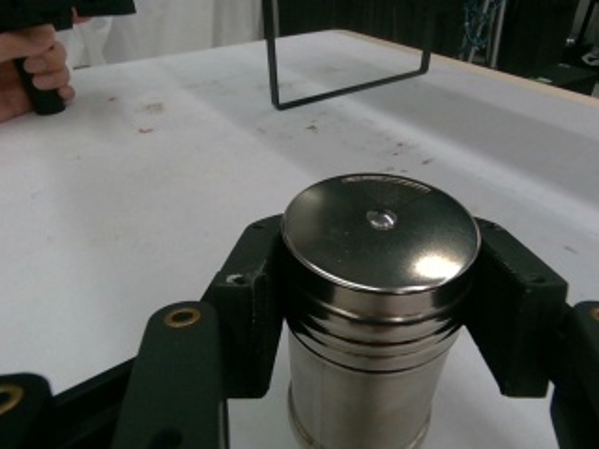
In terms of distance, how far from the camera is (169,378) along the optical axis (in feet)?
0.176

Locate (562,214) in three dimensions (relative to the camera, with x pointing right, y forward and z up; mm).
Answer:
(157, 229, 6)

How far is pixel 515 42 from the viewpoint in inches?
81.42

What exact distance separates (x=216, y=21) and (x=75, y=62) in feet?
1.811

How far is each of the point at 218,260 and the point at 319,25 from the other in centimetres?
201.0

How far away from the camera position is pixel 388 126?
0.335 meters

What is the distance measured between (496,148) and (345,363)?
11.00 inches

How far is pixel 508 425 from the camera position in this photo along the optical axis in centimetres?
13.4

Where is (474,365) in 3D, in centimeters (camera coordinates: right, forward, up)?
(6.8, 15.3, -5.5)

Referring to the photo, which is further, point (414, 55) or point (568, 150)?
point (414, 55)

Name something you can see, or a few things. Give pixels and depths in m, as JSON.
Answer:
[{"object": "metal cylinder", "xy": [377, 309], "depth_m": 0.066}]

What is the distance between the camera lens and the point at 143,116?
1.203 feet

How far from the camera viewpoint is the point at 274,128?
33.9 cm

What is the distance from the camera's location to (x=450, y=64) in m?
0.477

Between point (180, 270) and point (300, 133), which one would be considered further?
point (300, 133)

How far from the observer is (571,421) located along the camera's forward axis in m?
0.060

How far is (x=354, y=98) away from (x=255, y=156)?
145 millimetres

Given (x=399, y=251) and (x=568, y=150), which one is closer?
(x=399, y=251)
